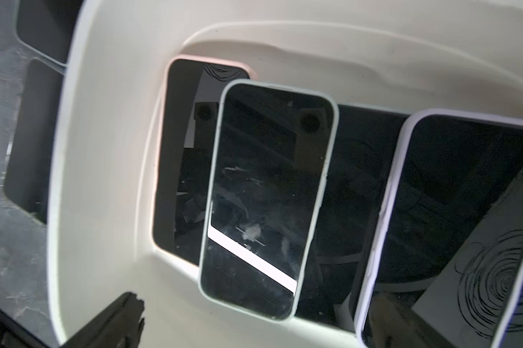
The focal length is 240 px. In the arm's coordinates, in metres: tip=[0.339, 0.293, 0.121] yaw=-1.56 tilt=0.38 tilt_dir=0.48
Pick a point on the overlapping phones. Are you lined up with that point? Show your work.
Overlapping phones: at (266, 195)
Spot straight below the gripper: (276, 235)
Offset right in the image ≈ -0.007 m
Offset up in the image ≈ 0.026 m
Image right, in the arm's axes = (cos(yaw), sin(yaw)) = (cos(-1.56), sin(-1.56)) = (0.011, -1.000)
Image up, in the arm's axes = (-sin(yaw), cos(yaw)) = (1.000, 0.011)
Move = offset right × image right + offset up × image up = -0.007 × (0.011, -1.000) + 0.026 × (1.000, 0.011) = (0.026, 0.007) m
New position = tip + move = (0.339, 0.293) + (0.026, 0.007) = (0.365, 0.300) m
Distance to move = √(0.026² + 0.007²) = 0.027 m
Lined up (within 0.02 m)? 0.027 ≥ 0.02, so no
